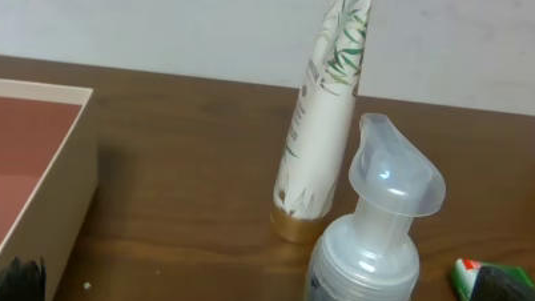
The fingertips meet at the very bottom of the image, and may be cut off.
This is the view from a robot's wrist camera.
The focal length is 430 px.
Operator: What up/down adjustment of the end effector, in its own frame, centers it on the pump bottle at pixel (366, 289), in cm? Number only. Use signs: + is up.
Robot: -4.9
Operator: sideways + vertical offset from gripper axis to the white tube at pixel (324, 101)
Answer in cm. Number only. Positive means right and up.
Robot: 4.4, -2.5
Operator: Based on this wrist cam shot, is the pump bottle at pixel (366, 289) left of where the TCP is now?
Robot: No.
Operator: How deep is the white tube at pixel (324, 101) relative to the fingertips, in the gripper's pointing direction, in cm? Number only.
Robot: 20.2
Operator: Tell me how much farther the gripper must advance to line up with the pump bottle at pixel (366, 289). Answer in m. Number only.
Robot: 0.055
